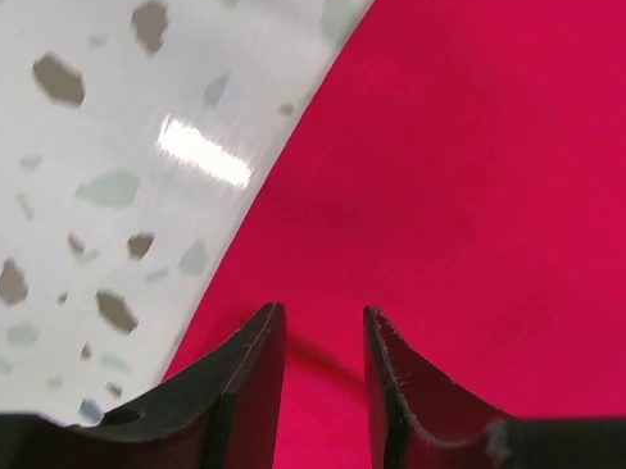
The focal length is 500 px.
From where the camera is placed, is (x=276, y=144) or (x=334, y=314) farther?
(x=334, y=314)

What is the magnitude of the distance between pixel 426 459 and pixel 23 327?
22.0cm

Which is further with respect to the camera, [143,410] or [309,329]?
[309,329]

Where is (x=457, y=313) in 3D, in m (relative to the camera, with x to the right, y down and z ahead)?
(0.059, 0.032, 0.200)

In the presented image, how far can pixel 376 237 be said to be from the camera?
7.52 inches

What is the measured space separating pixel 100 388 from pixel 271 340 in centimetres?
14.5

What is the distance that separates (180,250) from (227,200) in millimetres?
29

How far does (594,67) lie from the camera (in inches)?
6.39

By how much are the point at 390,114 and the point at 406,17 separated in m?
0.032

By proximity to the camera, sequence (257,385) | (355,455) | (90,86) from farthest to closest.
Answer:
(355,455) → (90,86) → (257,385)

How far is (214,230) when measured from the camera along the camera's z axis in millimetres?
196

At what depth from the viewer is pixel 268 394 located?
114 mm

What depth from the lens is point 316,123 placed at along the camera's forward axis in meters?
0.178

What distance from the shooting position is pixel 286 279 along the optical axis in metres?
0.201

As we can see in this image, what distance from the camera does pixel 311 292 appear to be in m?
0.202

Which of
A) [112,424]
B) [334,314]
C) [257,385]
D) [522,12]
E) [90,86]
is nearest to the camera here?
[112,424]

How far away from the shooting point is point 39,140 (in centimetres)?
18.8

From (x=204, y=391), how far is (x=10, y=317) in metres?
0.171

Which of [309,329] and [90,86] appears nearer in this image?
[90,86]

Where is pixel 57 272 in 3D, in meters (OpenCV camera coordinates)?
(-0.102, 0.015, 0.208)

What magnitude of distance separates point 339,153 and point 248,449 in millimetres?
115

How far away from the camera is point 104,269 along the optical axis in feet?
0.675

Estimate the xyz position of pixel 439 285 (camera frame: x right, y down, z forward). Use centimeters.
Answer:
(5.0, 2.0, 19.6)
